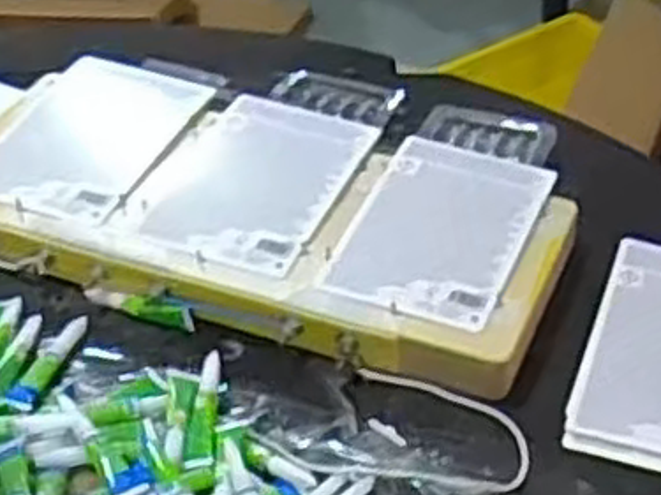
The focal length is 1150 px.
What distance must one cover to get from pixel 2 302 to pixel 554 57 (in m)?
1.632

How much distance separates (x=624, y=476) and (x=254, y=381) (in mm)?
240

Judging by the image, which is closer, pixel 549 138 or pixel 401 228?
pixel 401 228

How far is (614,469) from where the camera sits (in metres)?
0.672

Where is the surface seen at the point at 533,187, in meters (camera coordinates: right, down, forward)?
(0.142, -0.043, 0.803)

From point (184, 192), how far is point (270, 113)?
0.340ft

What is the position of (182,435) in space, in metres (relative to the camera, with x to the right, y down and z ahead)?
(-0.085, 0.111, 0.685)

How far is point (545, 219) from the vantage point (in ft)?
2.559

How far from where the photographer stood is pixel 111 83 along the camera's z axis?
922 mm

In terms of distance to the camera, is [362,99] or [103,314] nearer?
[103,314]

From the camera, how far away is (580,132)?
0.905 m

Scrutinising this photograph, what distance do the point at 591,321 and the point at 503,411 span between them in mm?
95

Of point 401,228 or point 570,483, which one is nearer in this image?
point 570,483

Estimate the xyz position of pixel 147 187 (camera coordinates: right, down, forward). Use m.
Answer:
(-0.123, -0.040, 0.823)

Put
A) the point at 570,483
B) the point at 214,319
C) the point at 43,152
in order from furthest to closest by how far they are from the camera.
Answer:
1. the point at 43,152
2. the point at 214,319
3. the point at 570,483

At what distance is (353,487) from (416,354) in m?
0.097

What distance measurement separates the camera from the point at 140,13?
243.5 centimetres

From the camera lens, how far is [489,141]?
2.969 ft

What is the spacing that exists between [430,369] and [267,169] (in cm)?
20.4

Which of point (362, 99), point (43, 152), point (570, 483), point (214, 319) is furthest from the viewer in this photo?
point (362, 99)

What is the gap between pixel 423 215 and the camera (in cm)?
78.3

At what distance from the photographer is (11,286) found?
824 mm

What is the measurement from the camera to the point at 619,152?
886mm
